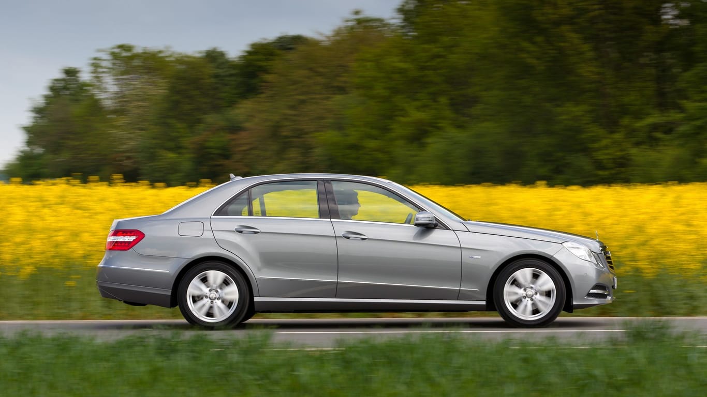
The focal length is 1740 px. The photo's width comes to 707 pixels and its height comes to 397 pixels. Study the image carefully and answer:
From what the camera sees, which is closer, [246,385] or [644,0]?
[246,385]

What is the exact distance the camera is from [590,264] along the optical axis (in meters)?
17.2

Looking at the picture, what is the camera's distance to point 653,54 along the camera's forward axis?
60.1 m

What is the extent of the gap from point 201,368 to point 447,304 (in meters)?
5.84

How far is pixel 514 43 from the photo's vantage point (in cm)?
6150

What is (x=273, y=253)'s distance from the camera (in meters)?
17.0

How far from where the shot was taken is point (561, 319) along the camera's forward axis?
19219 millimetres

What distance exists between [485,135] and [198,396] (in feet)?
174

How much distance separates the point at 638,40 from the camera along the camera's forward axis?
59281 millimetres

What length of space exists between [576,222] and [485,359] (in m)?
15.9

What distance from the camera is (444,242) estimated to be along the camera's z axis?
55.6ft

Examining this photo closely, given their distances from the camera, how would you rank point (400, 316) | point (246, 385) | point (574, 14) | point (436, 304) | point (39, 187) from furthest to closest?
point (574, 14), point (39, 187), point (400, 316), point (436, 304), point (246, 385)

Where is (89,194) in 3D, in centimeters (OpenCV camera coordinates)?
(-490, -7, 3237)

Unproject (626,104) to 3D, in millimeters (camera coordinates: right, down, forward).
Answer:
(9265, -3194, 59250)

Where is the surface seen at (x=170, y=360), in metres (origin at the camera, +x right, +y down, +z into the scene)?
(-1.26, 1.11, 11.97)

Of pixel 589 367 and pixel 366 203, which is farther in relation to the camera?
pixel 366 203

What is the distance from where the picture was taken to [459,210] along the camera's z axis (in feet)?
99.5

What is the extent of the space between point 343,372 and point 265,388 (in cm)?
84

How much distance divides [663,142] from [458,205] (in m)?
27.2

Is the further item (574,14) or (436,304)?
(574,14)

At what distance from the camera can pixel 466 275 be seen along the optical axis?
16.9m

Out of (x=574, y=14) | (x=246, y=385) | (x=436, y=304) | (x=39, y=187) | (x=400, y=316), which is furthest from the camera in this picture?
(x=574, y=14)

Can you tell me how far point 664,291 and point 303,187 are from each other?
591 cm
